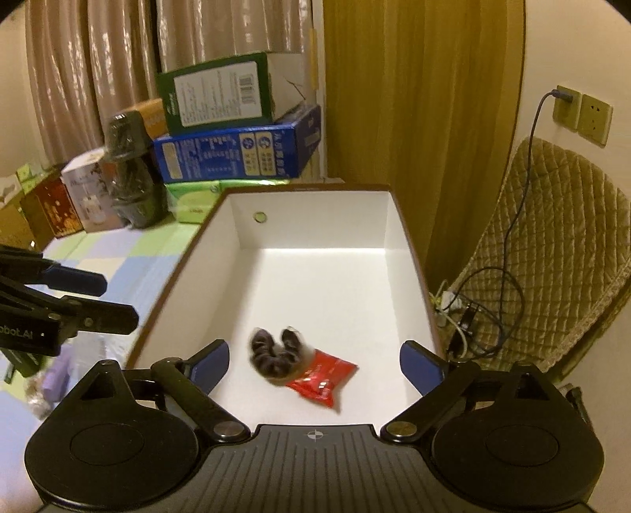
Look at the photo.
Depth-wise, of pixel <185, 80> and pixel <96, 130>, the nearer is pixel <185, 80>.
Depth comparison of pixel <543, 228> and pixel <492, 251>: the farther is pixel <492, 251>.
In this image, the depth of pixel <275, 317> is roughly 14.9 inches.
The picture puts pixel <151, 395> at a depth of 3.1 inches.
